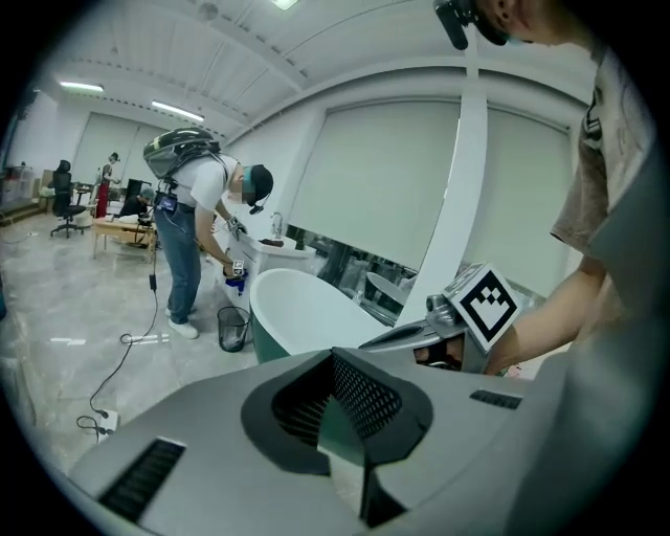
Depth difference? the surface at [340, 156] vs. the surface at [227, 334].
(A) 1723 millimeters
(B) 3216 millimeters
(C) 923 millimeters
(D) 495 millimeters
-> D
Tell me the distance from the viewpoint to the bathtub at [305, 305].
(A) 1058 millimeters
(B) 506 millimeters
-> A
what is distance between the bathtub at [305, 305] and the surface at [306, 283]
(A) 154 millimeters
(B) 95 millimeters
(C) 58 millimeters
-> A
